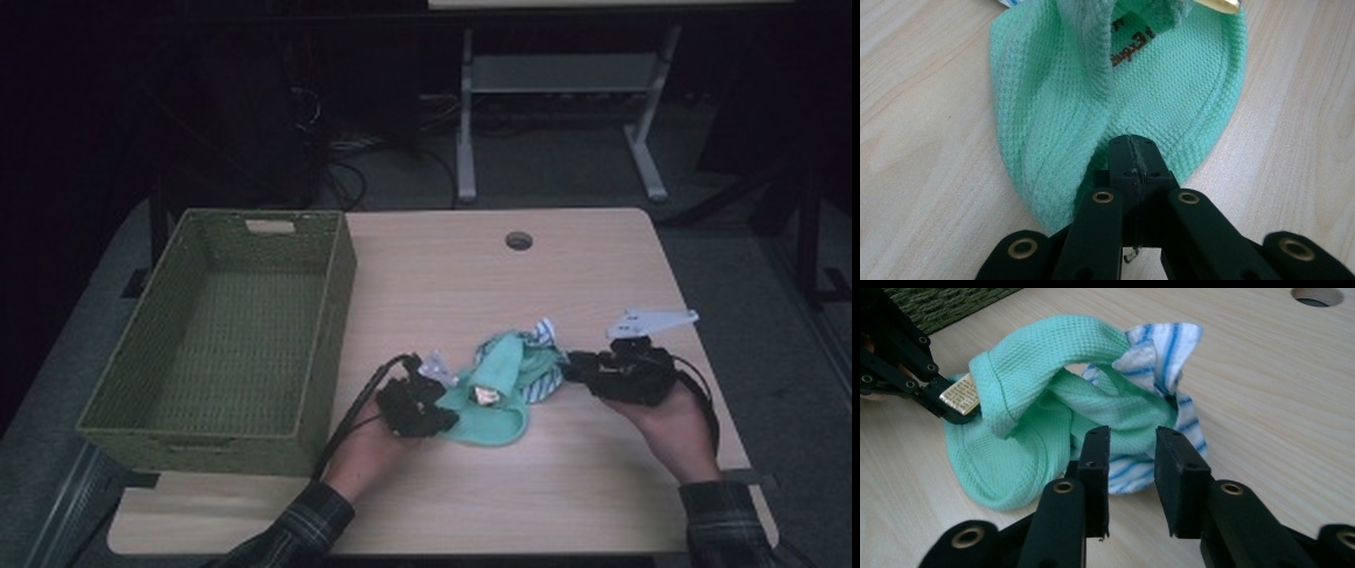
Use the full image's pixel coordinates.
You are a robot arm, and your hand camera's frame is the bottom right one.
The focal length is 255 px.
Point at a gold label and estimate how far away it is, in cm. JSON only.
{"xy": [961, 395], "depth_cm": 20.5}
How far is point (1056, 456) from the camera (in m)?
0.17
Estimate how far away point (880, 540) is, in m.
0.17
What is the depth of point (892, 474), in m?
0.20
